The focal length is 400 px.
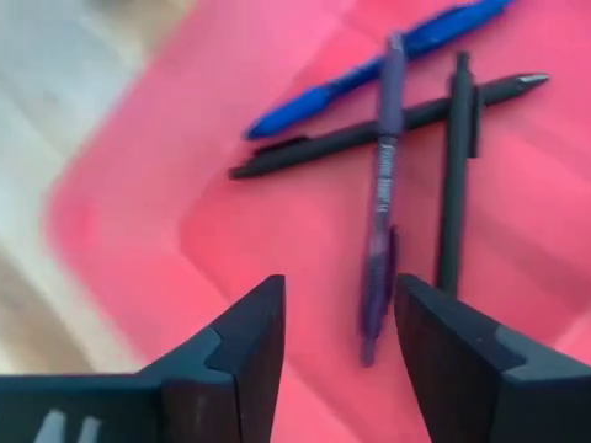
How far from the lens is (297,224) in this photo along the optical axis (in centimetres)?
18.9

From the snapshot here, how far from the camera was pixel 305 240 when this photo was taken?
187 mm

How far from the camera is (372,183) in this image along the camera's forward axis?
17.8cm

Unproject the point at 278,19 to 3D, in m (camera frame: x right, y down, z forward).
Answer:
(-0.009, -0.106, 0.208)

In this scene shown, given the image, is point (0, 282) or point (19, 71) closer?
point (0, 282)

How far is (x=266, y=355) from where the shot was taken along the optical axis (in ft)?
0.256

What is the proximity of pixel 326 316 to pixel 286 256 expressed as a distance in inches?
1.32

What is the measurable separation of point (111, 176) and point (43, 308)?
0.085m

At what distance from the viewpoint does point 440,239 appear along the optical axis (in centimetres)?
15.8

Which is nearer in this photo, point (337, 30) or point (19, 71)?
point (337, 30)

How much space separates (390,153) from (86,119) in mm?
183

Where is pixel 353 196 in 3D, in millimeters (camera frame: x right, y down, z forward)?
(27, -12, 182)

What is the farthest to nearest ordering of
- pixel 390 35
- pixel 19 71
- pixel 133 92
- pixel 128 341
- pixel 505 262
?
1. pixel 19 71
2. pixel 133 92
3. pixel 128 341
4. pixel 390 35
5. pixel 505 262

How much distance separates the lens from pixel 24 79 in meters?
0.262

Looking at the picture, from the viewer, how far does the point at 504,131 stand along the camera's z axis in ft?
0.542

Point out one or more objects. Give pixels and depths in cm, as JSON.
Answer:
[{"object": "blue pen", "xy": [373, 68], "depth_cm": 17.8}, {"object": "purple pen", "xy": [381, 185], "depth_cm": 16.5}]

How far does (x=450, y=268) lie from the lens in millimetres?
154
